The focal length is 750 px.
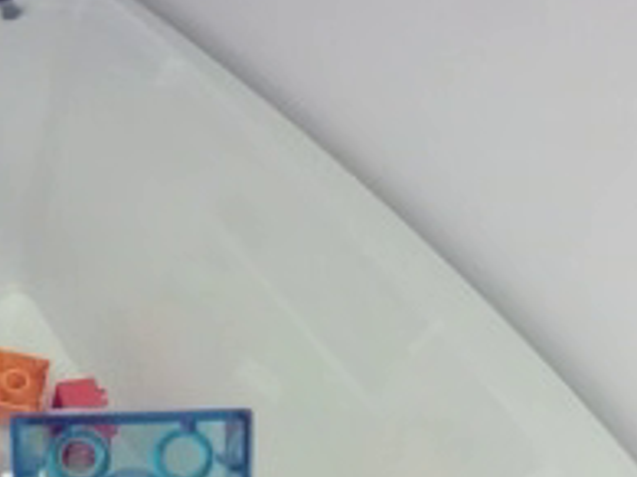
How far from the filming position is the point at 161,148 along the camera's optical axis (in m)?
0.293

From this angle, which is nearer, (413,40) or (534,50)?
(534,50)

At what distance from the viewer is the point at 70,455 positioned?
3.96 inches

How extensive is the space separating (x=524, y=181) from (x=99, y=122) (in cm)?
31.5

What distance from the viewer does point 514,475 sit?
219 millimetres

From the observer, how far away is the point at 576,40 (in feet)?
1.483

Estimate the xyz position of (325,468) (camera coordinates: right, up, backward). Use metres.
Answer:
(0.004, -0.086, -0.273)

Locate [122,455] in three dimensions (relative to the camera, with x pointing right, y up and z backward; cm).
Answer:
(-2.8, -3.2, -10.3)

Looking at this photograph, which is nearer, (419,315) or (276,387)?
(419,315)

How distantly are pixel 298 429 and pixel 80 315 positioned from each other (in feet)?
0.461

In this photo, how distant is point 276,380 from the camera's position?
11.03 inches

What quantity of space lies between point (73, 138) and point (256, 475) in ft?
0.559

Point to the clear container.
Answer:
(106, 210)

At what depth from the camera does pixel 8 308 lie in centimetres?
37.6

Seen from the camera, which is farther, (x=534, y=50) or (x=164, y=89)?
(x=534, y=50)

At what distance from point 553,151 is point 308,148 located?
7.83 inches

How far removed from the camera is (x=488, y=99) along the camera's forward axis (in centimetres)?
51.0

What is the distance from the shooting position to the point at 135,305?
1.068 feet
